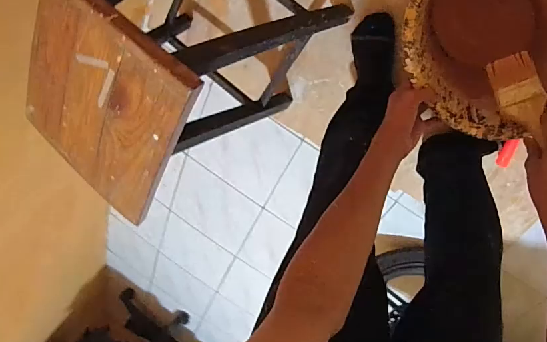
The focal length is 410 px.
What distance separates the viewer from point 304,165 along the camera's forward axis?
3.699ft

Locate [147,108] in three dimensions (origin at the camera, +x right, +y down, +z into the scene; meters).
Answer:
(-0.160, -0.075, 0.495)

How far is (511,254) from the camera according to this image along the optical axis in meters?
0.939

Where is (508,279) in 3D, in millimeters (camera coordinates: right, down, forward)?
(617, 302, 946)

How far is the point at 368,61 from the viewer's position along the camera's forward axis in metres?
0.875

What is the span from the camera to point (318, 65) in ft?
3.192

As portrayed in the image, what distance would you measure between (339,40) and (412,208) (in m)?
0.470

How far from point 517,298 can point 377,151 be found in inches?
30.55

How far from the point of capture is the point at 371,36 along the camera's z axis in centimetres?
85.7

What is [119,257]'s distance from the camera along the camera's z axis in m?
1.910

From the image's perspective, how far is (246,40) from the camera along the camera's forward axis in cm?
64.3

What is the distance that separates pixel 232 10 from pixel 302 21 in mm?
347

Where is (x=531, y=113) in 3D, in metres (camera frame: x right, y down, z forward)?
(0.342, -0.077, 0.470)

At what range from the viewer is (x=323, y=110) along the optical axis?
1028 millimetres

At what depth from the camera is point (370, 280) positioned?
1.881ft
